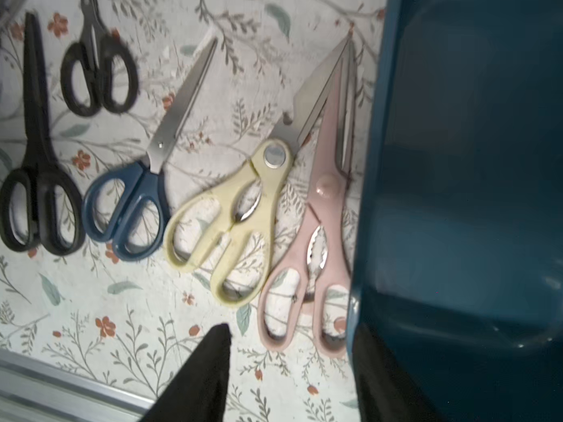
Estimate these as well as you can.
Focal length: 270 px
Which way is the small black scissors at (41,175) from the gripper, left or right? Answer: Left, that's it.
The blue-handled scissors at (140,175) sideways from the fingers: how far? Answer: My estimate is 4.7 in left.
From where this photo was taken, how far away is the blue-handled scissors at (140,175)? Answer: Roughly 8.1 in.
How far forward is the small black scissors at (41,175), measured from the fingertips along where the gripper points? Answer: Around 5.4 in to go.
